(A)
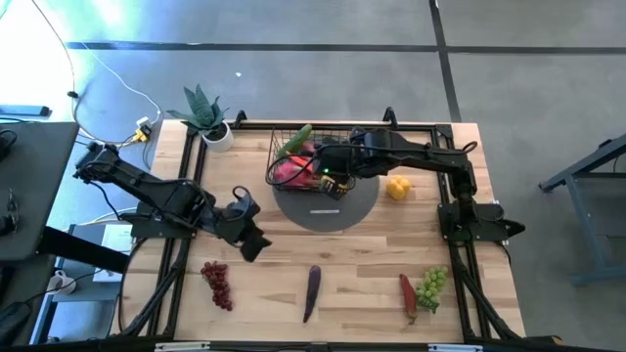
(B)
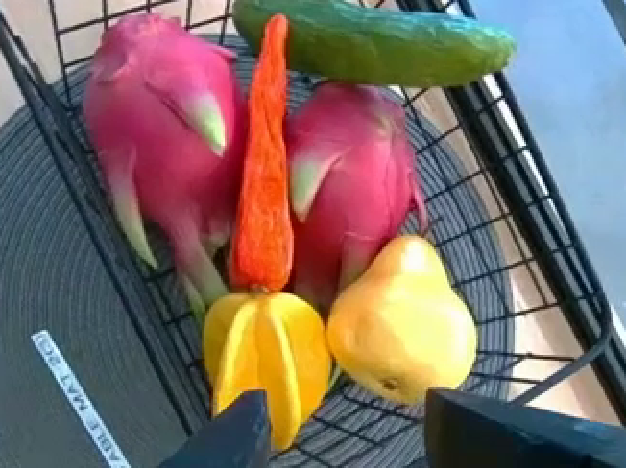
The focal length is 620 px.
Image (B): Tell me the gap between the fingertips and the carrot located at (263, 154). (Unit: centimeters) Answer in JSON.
{"value_cm": 23.2}
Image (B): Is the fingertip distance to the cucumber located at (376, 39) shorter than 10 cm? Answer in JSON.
{"value": false}
